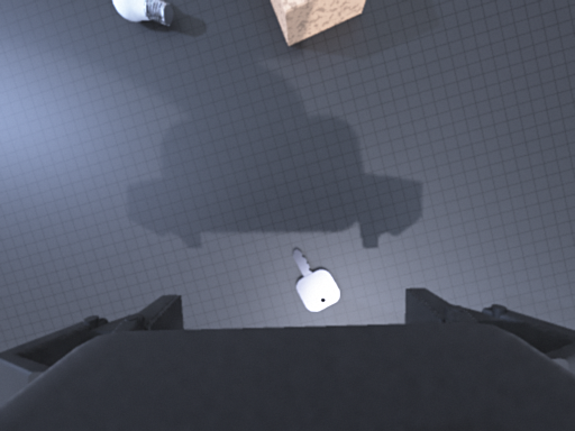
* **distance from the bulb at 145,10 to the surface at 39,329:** 23.2 cm
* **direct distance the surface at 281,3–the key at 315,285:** 16.5 cm
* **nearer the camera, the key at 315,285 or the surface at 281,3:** The surface at 281,3
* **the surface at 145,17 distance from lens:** 16.8 cm
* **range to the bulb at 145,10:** 16.5 cm
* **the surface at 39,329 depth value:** 20.1 cm
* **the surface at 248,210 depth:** 18.6 cm
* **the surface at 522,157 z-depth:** 17.4 cm
